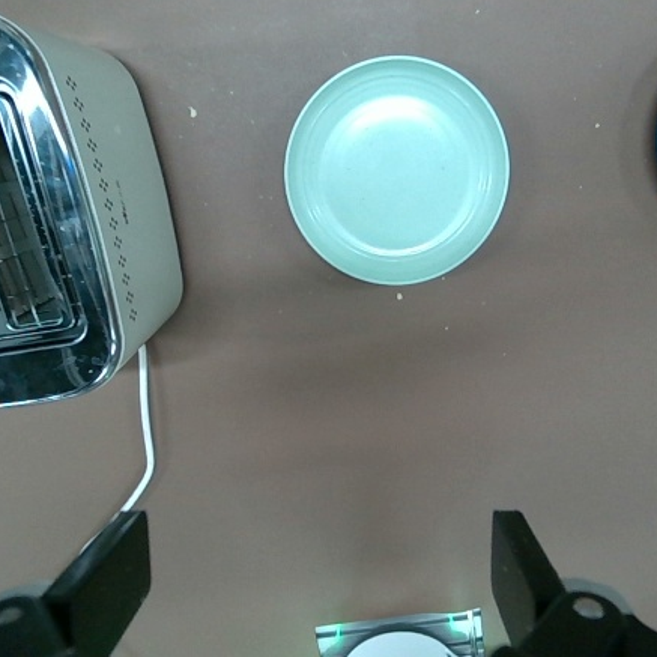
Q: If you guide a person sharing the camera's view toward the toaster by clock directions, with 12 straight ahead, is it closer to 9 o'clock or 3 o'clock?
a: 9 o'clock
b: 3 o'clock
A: a
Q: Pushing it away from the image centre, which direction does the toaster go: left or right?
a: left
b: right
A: a
